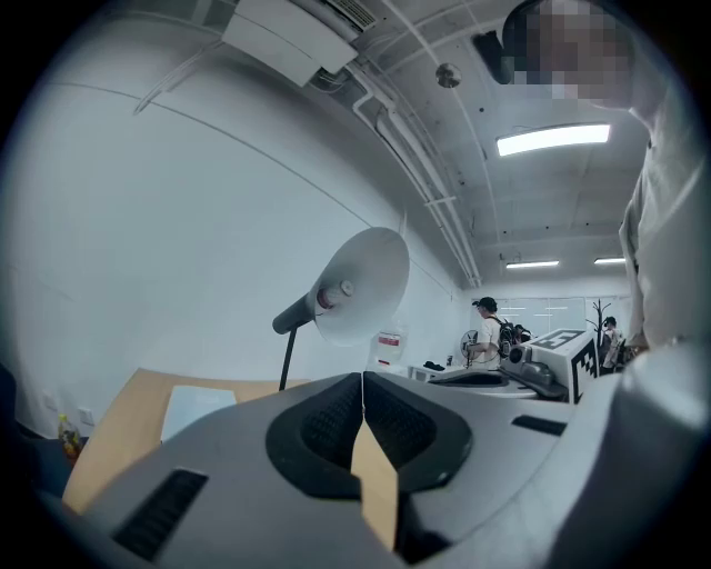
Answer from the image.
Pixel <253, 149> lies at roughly 82 cm from the camera.
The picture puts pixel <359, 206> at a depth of 153 cm.
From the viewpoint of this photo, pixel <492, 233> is 365 cm away.
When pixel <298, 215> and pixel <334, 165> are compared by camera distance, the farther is pixel <334, 165>.
